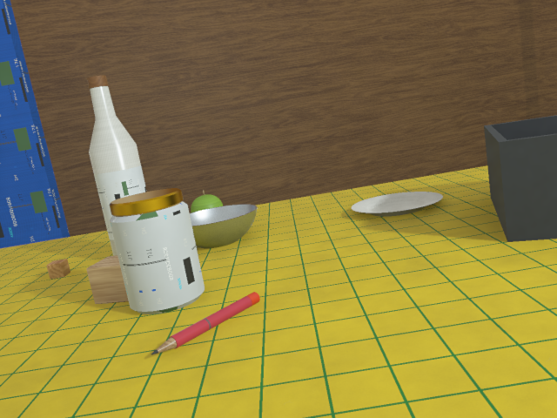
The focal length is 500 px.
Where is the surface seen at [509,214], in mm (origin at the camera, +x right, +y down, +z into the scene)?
(272, 7, 592)

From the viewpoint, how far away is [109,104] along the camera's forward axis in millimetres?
807

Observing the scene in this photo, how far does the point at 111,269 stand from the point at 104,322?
7.6 centimetres

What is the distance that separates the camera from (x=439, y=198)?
0.833 m

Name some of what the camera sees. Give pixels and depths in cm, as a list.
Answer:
- bowl (222, 229): 78.3 cm
- marker (208, 323): 48.7 cm
- plate (397, 203): 90.2 cm
- cube (58, 268): 80.1 cm

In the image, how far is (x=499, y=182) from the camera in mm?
619

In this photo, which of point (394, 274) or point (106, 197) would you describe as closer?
point (394, 274)

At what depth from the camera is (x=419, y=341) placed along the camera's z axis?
1.307 ft

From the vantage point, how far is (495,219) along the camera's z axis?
0.707m

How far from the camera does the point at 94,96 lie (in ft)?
2.623

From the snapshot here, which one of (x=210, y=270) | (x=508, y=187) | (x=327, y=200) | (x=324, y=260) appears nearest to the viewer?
(x=508, y=187)

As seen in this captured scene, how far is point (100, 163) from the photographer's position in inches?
31.36

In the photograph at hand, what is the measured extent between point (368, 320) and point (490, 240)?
250 mm

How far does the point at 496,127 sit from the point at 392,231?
0.252m

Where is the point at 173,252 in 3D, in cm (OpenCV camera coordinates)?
(-11.5, 4.8, 55.3)

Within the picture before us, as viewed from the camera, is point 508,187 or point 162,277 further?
point 508,187

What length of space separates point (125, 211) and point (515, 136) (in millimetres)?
610

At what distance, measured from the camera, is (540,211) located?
1.906ft
